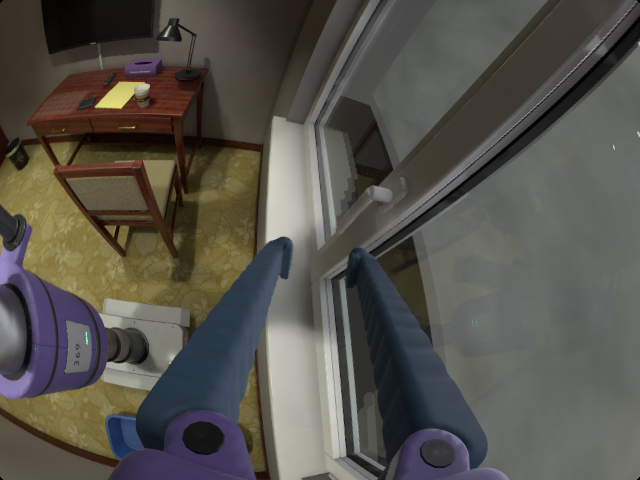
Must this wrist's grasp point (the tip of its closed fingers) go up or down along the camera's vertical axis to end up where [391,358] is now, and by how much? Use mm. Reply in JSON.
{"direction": "down", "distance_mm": 23}

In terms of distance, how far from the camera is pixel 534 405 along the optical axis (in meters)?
0.950

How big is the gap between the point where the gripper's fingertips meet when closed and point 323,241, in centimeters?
43.7

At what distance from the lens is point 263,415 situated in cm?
104.5

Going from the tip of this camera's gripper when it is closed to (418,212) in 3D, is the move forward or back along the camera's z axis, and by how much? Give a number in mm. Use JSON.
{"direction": "forward", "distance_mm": 38}

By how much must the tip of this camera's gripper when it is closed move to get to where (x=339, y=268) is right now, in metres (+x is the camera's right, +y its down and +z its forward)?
(0.046, 0.040, 0.260)

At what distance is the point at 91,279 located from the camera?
106.6cm

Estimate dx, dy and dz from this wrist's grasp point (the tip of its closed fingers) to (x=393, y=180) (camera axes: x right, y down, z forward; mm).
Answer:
(116, -121, 57)

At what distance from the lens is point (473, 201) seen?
184.9 cm

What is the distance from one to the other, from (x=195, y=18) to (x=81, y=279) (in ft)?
5.938

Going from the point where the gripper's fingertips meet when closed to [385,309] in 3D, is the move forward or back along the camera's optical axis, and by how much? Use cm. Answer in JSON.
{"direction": "back", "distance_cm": 16.6}

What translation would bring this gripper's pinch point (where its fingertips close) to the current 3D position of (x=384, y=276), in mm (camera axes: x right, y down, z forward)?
(59, 6, -90)

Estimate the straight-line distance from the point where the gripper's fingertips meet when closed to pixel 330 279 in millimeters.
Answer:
345

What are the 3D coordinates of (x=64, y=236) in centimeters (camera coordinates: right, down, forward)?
(-189.5, -2.6, 104.9)

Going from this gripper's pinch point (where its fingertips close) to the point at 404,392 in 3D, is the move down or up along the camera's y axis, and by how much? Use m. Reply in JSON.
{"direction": "down", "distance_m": 0.025}

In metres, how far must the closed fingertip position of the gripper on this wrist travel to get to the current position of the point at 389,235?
0.166

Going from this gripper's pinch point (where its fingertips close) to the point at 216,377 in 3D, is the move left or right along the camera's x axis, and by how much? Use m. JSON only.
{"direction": "left", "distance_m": 0.031}

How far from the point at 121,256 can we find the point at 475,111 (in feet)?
5.980

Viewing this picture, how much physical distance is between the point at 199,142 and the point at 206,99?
1.327ft

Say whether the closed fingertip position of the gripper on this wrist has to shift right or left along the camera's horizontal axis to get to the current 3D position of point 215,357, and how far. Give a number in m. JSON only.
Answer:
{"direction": "left", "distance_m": 0.035}
